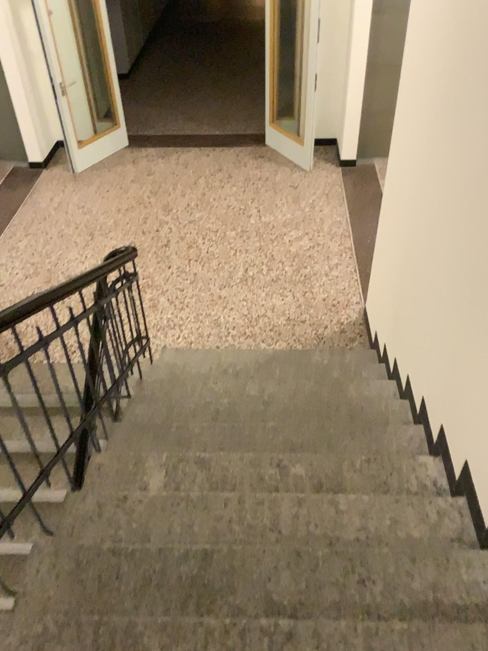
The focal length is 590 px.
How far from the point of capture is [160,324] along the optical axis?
15.0 feet

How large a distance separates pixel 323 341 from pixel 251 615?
9.17 ft

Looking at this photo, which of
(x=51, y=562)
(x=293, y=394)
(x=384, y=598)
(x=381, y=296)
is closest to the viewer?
(x=384, y=598)

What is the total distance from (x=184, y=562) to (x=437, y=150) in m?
2.07

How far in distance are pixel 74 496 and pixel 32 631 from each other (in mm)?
736

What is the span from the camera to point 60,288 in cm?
242

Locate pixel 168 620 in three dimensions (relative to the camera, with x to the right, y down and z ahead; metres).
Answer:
(-0.22, 0.85, 1.69)

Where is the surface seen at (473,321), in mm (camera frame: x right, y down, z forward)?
(869, -14, 2222)

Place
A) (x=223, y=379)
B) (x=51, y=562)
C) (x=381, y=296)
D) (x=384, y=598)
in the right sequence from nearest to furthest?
1. (x=384, y=598)
2. (x=51, y=562)
3. (x=223, y=379)
4. (x=381, y=296)

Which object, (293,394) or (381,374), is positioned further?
(381,374)

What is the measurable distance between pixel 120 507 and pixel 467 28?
2308 millimetres

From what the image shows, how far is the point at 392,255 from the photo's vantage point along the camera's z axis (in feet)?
12.1

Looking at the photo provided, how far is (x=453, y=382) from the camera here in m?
2.41

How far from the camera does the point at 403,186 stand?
3404 mm

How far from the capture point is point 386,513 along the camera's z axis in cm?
224

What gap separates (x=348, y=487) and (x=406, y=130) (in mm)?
2030

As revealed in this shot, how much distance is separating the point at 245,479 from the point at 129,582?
0.72 metres

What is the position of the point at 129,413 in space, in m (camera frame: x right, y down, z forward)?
(-0.61, 0.47, 3.12)

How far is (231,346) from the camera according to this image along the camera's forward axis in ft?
13.8

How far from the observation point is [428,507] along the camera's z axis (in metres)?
2.28

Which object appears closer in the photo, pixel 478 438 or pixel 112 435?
pixel 478 438

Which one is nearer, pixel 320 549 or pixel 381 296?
pixel 320 549

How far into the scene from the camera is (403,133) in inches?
132
